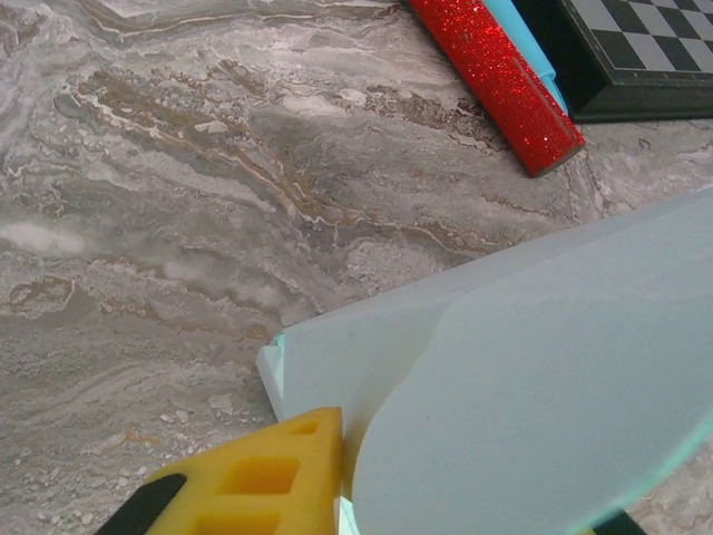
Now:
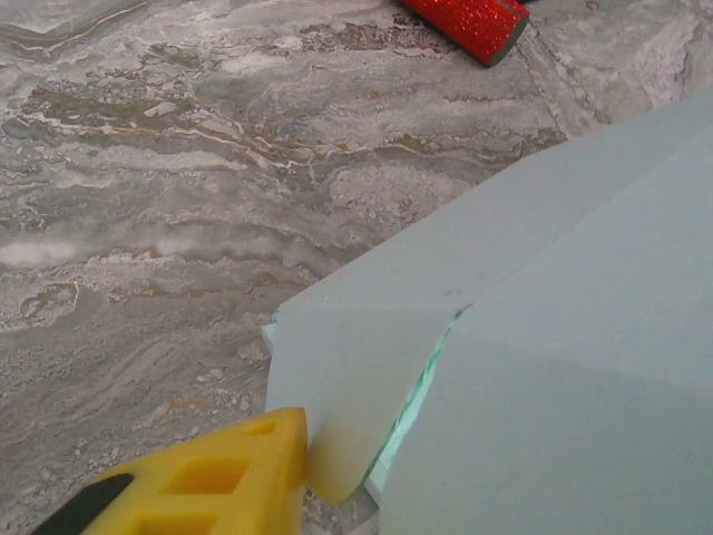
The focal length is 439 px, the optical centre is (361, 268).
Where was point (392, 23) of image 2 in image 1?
[456, 106]
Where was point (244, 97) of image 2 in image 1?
[294, 138]
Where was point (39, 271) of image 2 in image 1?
[41, 259]
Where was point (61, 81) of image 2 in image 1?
[126, 71]
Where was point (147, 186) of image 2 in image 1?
[174, 202]
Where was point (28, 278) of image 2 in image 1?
[28, 263]
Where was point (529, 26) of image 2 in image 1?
[582, 147]
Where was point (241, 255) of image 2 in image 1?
[242, 300]
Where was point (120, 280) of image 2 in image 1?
[118, 291]
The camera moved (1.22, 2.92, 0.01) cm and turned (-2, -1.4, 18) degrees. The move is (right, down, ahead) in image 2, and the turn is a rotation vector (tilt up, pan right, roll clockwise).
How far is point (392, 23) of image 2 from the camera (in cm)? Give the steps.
In image 1: (456, 106)
Lens distortion: small
Without the rotation = (456, 106) rotated by (2, 1.4, -18) degrees = (410, 64)
Disparity in y = 64 - 23 = 41 px
Pixels from centre = 64 - 268 = -204 px
Depth = (focal length · move down - pixels from centre · move ahead) / disparity = (439 · 2.92 - (-204) · 0.01) / 41 = (1281.88 - (-2.04)) / 41 = 1283.92 / 41 = 31.3 cm
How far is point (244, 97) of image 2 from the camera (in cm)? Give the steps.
In image 1: (294, 138)
Lens distortion: small
Without the rotation = (294, 138) rotated by (2, 1.4, -18) degrees = (265, 148)
Disparity in y = 148 - 97 = 51 px
Pixels from centre = 148 - 268 = -120 px
Depth = (focal length · move down - pixels from centre · move ahead) / disparity = (439 · 2.92 - (-120) · 0.01) / 51 = (1281.88 - (-1.2)) / 51 = 1283.08 / 51 = 25.2 cm
